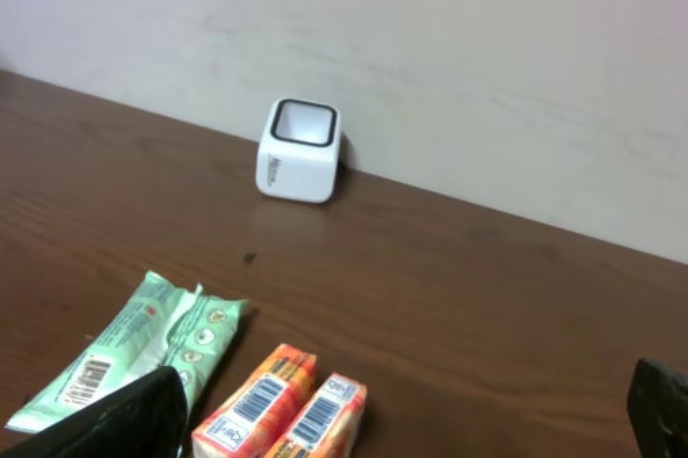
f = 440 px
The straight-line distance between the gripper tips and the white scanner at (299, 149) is 0.432 meters.
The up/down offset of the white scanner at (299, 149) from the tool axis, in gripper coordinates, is 0.038 meters down.
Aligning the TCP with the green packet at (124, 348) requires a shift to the left.
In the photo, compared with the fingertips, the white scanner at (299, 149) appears higher.
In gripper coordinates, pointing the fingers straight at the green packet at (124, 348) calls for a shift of 0.161 meters left and 0.092 meters down.
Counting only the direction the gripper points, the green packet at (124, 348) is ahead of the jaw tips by 0.133 meters.
